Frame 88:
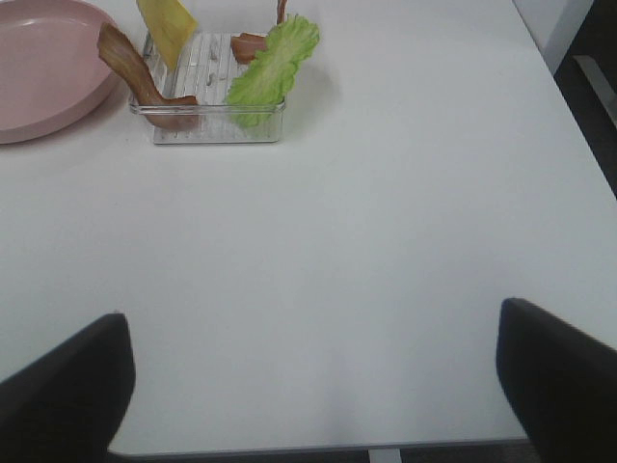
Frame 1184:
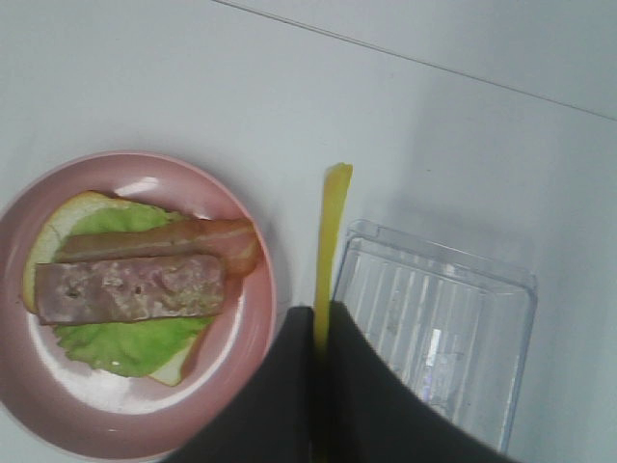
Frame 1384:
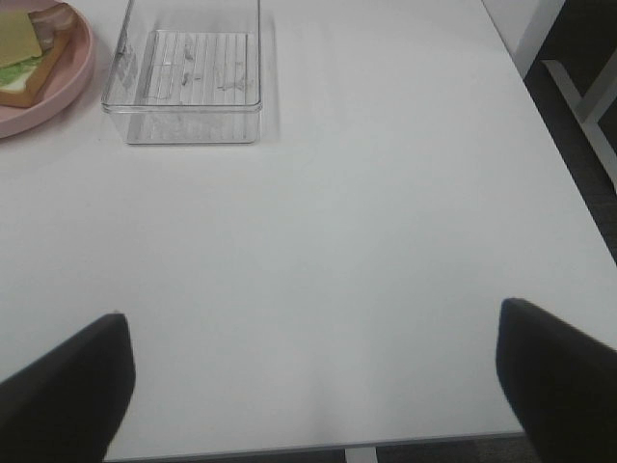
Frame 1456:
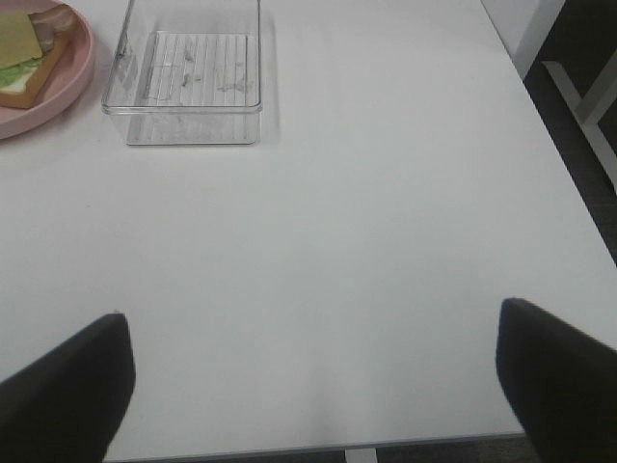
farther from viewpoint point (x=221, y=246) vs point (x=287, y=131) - Point (x=287, y=131)
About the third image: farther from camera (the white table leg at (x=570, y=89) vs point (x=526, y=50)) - The white table leg at (x=570, y=89)
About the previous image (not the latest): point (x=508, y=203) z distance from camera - 42.0 cm
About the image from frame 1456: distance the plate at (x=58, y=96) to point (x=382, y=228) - 30.7 cm
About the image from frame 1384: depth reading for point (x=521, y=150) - 45.7 cm
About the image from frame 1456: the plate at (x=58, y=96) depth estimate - 43.1 cm
